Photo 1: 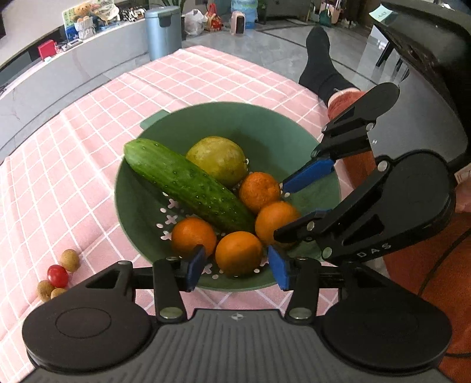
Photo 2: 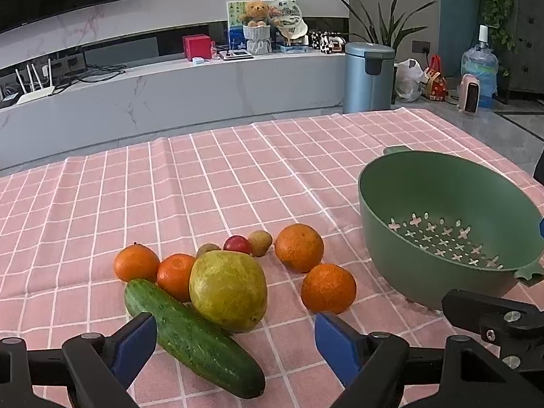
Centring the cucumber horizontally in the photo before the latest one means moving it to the right.
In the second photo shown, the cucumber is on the left.
